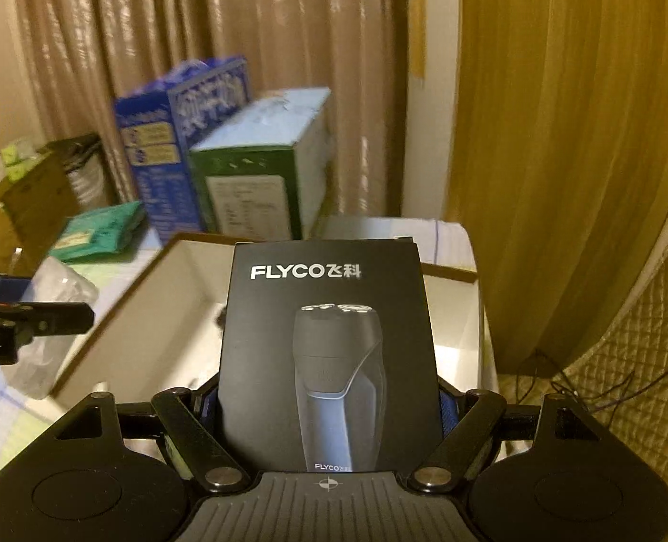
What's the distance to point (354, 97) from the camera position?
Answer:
I'd say 1.203 metres.
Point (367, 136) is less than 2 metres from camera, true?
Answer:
yes
